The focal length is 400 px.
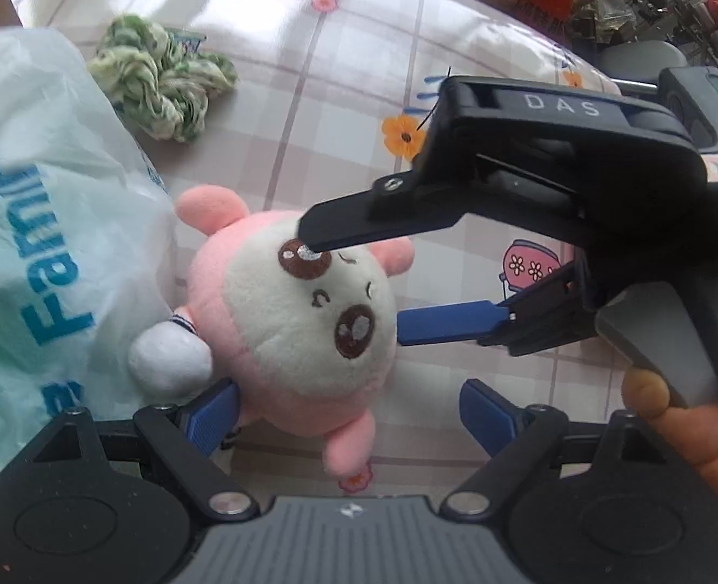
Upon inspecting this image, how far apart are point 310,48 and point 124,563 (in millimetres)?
283

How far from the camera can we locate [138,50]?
156mm

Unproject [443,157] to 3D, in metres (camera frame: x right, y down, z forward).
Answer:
(0.021, -0.034, 0.096)

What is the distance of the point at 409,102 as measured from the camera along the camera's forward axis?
256 millimetres

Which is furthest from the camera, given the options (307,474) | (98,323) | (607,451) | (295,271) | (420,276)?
(420,276)

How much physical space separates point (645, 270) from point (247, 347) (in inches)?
5.44

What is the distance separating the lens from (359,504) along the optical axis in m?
0.061

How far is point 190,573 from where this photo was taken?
42mm

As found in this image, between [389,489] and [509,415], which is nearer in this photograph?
[509,415]

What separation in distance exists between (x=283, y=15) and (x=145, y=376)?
0.255m

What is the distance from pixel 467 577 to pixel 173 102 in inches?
8.99

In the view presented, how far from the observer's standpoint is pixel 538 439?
0.081 m

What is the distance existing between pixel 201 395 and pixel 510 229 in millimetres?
233

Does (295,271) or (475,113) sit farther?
(295,271)

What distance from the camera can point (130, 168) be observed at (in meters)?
0.149

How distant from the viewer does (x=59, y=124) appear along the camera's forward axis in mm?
100

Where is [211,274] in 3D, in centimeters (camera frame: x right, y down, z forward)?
(-5.1, -0.6, 13.3)

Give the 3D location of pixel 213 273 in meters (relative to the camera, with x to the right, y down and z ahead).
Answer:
(-0.050, -0.007, 0.133)

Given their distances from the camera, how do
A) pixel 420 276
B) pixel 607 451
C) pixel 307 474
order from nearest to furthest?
1. pixel 607 451
2. pixel 307 474
3. pixel 420 276

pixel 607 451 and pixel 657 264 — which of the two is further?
pixel 657 264

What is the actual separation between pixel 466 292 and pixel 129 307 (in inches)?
7.80

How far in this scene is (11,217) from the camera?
3.24 inches

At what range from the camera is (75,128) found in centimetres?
10.7
